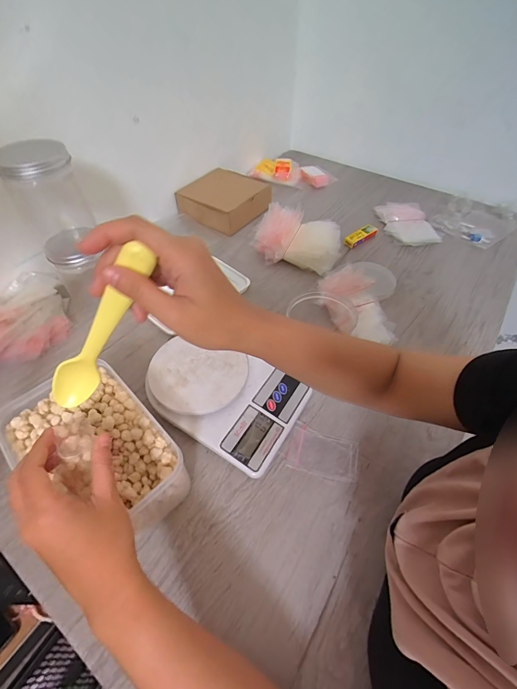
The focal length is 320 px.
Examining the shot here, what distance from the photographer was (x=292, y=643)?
0.300 meters

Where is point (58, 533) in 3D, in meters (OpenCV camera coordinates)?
(-0.139, 0.131, 0.224)

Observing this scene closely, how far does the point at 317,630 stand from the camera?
30.6cm

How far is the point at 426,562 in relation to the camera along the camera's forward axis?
25.0 centimetres

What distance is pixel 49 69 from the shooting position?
3.449 feet

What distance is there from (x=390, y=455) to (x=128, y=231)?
0.390 meters

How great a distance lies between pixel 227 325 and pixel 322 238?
0.501 meters

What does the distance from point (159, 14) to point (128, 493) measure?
1192mm

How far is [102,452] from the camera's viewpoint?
0.269 metres

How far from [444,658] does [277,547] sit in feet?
0.599

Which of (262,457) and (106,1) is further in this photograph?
(106,1)

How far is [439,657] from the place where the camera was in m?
0.196

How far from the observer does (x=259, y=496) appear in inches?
15.03

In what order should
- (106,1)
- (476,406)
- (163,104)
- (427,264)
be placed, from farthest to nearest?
(163,104) > (106,1) > (427,264) > (476,406)

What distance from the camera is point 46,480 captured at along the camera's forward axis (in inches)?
9.42

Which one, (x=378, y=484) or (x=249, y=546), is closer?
(x=249, y=546)

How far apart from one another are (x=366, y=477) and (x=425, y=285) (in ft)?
1.411

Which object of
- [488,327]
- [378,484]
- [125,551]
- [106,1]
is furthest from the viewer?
[106,1]

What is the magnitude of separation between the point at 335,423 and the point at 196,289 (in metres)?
0.312

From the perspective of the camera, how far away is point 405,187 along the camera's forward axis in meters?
0.962

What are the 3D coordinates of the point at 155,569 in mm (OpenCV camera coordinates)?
(-107, 235, 336)

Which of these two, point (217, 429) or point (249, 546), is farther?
point (217, 429)

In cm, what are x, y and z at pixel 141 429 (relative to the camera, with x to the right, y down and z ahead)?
(-12.8, 9.3, 35.3)
